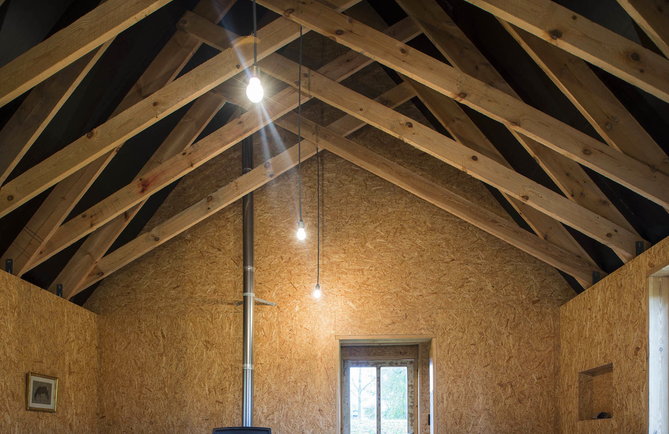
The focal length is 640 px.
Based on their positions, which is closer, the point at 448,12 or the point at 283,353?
the point at 448,12

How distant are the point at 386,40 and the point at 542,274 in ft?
13.5

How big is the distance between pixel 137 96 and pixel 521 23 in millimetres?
3673

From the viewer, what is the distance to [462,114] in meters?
6.66

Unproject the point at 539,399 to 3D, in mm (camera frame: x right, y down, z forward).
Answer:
(2437, 2168, 7621)

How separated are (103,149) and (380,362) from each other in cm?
656

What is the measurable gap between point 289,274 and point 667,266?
4.62 metres

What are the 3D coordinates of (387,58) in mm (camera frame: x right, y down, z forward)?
(432, -1293, 5238)

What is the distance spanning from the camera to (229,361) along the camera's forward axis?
7980mm

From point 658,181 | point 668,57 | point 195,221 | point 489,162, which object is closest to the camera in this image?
point 668,57

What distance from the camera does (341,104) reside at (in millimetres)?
6461

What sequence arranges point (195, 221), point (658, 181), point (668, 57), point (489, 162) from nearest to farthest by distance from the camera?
point (668, 57) < point (658, 181) < point (489, 162) < point (195, 221)

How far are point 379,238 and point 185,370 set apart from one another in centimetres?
295

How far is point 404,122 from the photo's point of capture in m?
6.12

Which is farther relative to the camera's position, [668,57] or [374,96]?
[374,96]

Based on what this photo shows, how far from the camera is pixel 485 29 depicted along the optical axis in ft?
18.8

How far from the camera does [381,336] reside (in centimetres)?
798

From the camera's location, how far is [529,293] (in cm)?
796

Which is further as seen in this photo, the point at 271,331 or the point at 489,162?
the point at 271,331

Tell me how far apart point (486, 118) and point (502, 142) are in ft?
0.98

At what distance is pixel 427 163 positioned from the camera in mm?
8320

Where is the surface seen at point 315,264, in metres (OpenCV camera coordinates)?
(-0.25, 0.61, 8.29)

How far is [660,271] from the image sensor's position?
198 inches
